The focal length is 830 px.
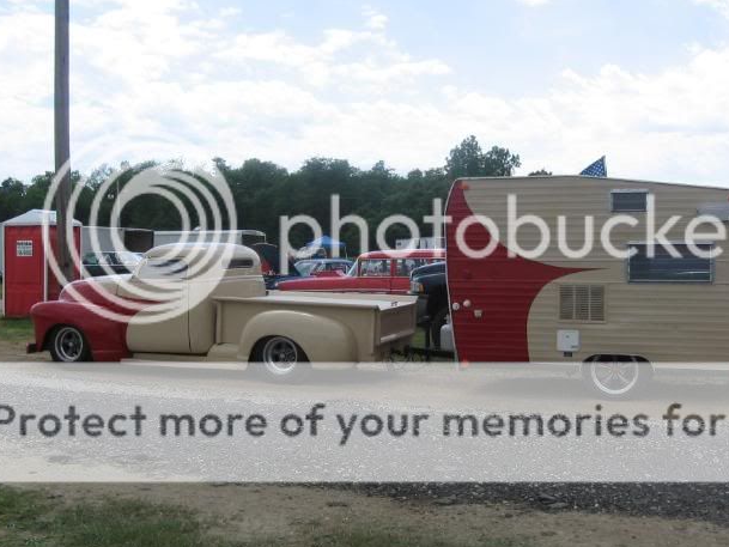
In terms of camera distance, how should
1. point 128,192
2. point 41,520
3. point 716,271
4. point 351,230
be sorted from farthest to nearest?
point 351,230
point 128,192
point 716,271
point 41,520

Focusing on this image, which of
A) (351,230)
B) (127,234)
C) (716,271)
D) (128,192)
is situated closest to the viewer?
(716,271)

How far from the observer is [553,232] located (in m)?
9.98

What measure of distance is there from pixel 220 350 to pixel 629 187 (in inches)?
219

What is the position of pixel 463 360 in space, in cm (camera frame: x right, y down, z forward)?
(123, 108, 1025)

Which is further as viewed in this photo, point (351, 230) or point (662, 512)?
point (351, 230)

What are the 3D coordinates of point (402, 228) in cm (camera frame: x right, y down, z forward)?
(253, -299, 5450)

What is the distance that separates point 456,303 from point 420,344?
517cm

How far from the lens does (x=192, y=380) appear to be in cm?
1095

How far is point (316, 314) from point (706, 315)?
471 cm

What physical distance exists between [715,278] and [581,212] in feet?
5.64

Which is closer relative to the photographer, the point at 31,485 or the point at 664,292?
the point at 31,485

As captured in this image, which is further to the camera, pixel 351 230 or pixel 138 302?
pixel 351 230

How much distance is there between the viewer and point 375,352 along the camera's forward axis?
10477 millimetres

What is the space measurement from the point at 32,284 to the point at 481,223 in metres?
13.6

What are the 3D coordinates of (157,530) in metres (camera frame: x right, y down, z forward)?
(-1.23, 1.53, 5.04)

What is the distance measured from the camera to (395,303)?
11.5 m

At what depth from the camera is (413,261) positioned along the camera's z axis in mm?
17171

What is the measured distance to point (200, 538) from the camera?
4.97 meters

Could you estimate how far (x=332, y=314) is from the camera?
10570 mm

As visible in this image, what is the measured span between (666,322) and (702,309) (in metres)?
0.43

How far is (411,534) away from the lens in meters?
5.06

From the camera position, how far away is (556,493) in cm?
585
